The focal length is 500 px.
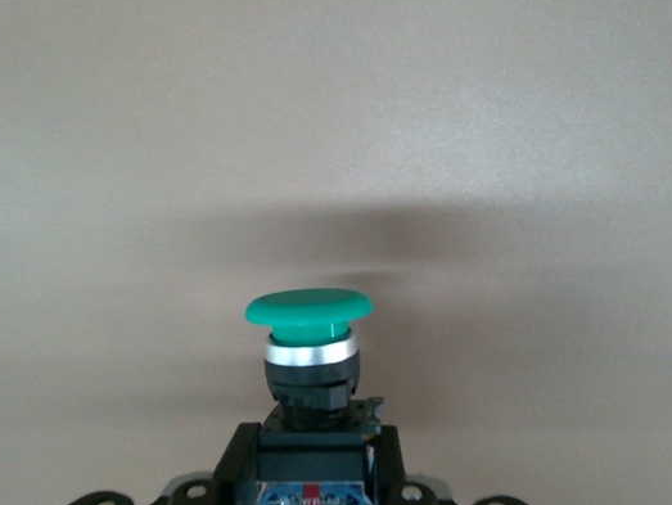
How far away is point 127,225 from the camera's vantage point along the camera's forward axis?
0.879 ft

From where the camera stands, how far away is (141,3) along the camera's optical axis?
0.25 m

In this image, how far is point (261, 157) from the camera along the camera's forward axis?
9.89 inches

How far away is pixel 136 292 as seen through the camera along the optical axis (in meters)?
0.27

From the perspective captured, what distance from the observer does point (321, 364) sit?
14.2cm

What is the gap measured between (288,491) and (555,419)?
0.16 m

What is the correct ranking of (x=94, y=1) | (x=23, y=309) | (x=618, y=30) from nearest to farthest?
(x=618, y=30) < (x=94, y=1) < (x=23, y=309)

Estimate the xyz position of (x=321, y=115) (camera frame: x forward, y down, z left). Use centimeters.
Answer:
(24.4, -6.6, 0.7)

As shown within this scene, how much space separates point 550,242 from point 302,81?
0.14 meters

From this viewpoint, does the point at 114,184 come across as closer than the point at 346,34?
No

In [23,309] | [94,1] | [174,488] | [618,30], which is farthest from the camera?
[23,309]

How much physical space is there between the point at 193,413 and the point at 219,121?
0.16m

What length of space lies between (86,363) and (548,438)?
0.25 meters

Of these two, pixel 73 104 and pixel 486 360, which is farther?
pixel 73 104

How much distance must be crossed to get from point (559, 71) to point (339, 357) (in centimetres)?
17.0

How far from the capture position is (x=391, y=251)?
0.24m

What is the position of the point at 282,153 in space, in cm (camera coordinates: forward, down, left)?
(24.9, -4.9, 2.6)

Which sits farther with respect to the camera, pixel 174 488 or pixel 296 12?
pixel 296 12

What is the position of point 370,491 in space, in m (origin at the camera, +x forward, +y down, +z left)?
(0.141, 0.070, -0.010)

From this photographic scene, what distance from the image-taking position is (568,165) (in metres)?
0.23

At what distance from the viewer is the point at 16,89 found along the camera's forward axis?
0.883 feet

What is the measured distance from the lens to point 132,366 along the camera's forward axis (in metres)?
0.28

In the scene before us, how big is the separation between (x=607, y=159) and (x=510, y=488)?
0.559ft
